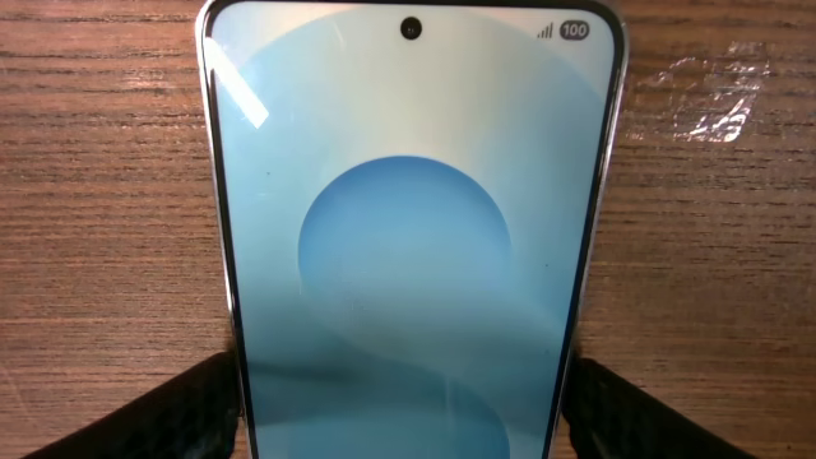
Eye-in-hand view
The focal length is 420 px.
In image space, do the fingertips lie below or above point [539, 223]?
below
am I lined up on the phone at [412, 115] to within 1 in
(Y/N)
N
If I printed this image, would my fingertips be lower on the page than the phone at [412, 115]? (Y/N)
Y
